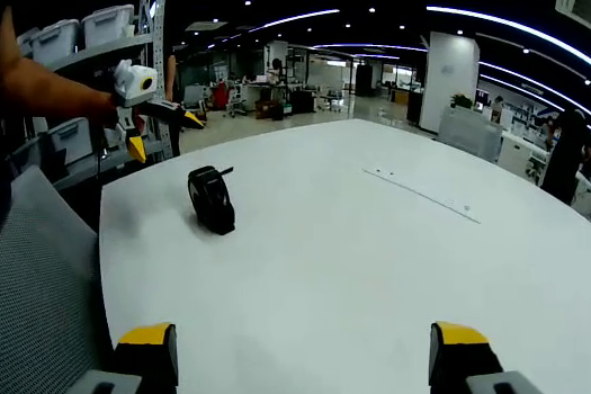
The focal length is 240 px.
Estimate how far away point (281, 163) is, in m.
0.577
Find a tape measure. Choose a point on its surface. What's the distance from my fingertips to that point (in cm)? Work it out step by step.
Where the fingertips would meet: at (311, 324), depth ≈ 12.5 cm
Tape measure: at (211, 199), depth ≈ 31.7 cm
Forward = object depth - fingertip depth = 31.7 - 12.5 = 19.2 cm
Right of the fingertips ≈ -13.6 cm
Down from the fingertips ≈ -8.4 cm
Straight-line distance = √(forward² + right² + down²) = √(19.2² + (-13.6)² + (-8.4)²) = 25.0 cm
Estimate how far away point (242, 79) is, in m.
4.843
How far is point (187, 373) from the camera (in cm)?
16.4
